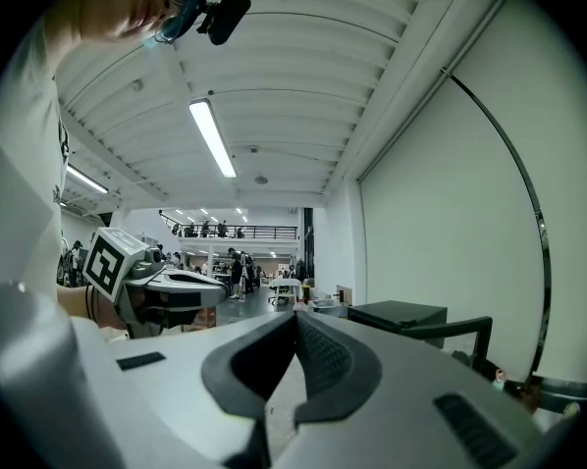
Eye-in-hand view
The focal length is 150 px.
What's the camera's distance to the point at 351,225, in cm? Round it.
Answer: Its depth is about 201 centimetres.
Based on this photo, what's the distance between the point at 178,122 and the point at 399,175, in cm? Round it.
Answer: They're about 268 centimetres apart.
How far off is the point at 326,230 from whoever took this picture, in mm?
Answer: Around 3241 millimetres.
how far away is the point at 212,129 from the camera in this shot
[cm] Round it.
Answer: I'd say 122 centimetres.
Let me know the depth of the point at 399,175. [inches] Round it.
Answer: 51 inches.
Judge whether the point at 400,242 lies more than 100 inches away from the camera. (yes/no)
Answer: No
